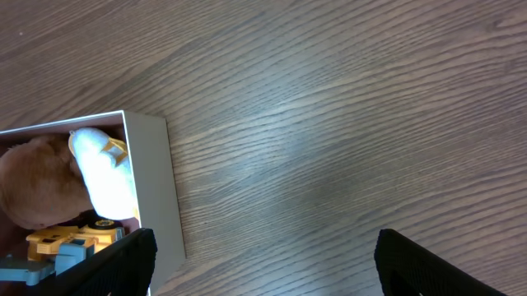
Prompt: In the direction the gripper is pointing, how far off is the box @ (142, 128) in cm? Answer in JSON.
Response: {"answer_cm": 20.2}

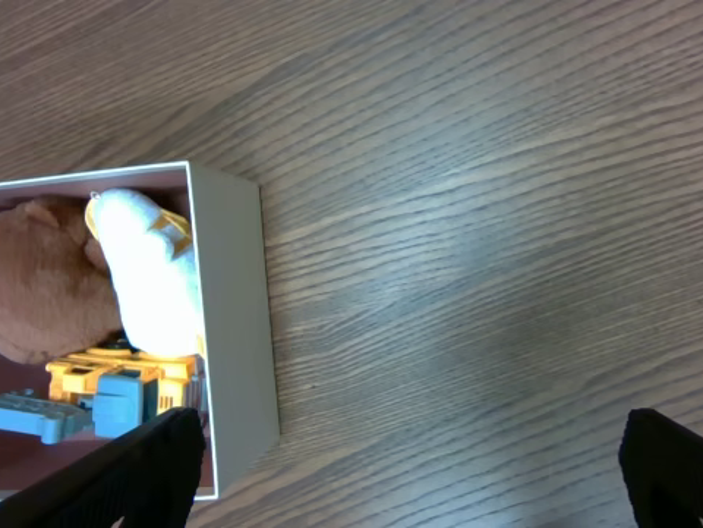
Prompt: In the direction the gripper is pointing, how far off is the brown plush toy @ (43, 307) in cm? Answer in JSON.
Response: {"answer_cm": 18.5}

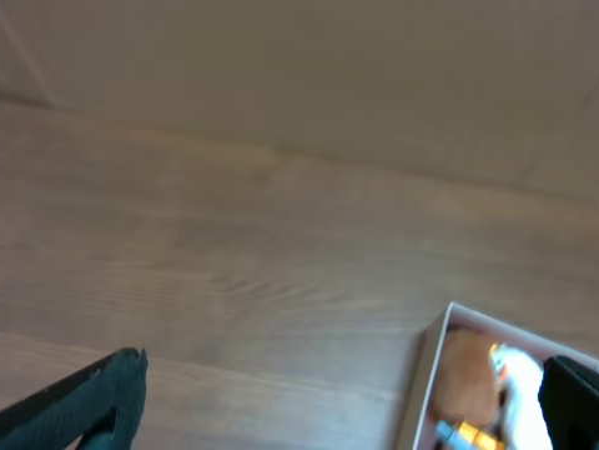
Prompt: In the direction the gripper is pointing, how far off is the brown plush toy @ (467, 386) in cm? Answer in JSON.
Response: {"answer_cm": 24.1}

